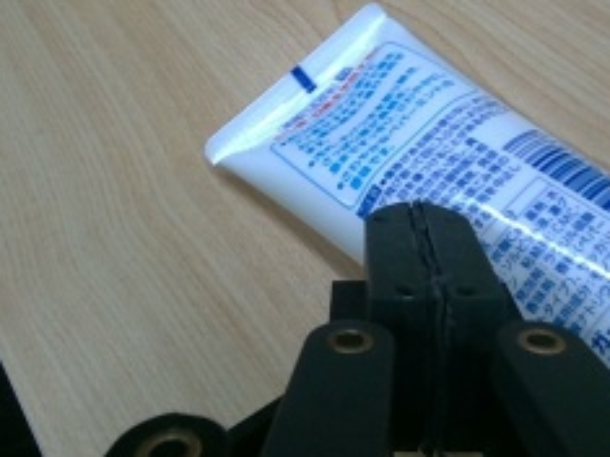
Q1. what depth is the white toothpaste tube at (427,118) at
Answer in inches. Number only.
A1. 5.1

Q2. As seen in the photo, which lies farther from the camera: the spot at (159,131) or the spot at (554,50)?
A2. spot at (159,131)

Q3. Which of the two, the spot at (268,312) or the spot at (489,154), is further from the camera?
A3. spot at (268,312)

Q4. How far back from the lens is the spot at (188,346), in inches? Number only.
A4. 5.4

